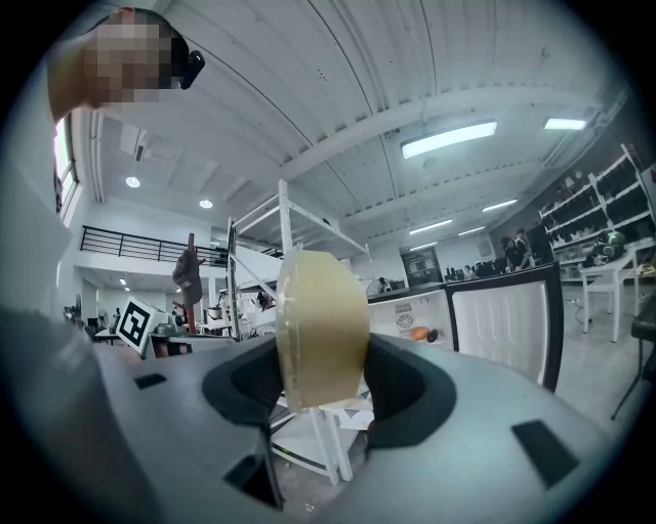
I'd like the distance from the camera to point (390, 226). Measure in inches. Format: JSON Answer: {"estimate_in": 167.4}
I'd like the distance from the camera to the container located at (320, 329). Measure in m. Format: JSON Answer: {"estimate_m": 0.069}
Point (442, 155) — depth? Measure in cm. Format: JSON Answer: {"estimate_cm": 173.1}
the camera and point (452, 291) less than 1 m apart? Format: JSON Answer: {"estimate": true}
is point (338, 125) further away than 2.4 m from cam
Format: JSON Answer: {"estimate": false}
